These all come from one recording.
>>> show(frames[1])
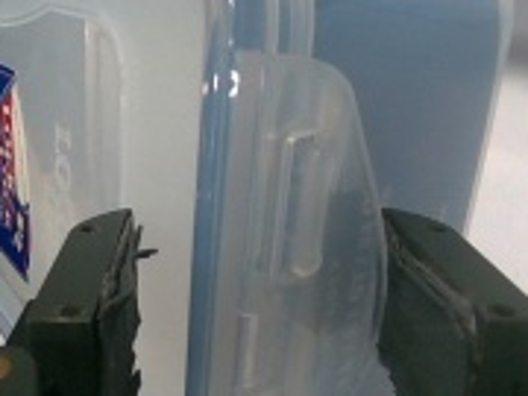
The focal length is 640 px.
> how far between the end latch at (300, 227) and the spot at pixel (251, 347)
1.8 cm.
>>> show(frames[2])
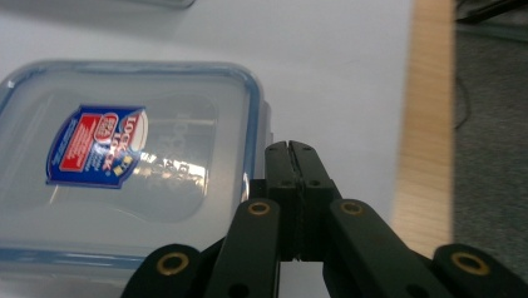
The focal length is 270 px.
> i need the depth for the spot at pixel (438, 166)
17.3 cm.
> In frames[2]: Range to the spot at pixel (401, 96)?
18.2 cm.
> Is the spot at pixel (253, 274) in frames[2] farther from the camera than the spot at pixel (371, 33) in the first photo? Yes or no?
No.
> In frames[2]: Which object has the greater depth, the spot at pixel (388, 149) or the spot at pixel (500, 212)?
The spot at pixel (500, 212).
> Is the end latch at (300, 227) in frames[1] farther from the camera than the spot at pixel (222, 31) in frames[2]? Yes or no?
No.
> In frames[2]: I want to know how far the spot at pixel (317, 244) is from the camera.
7.8 cm.
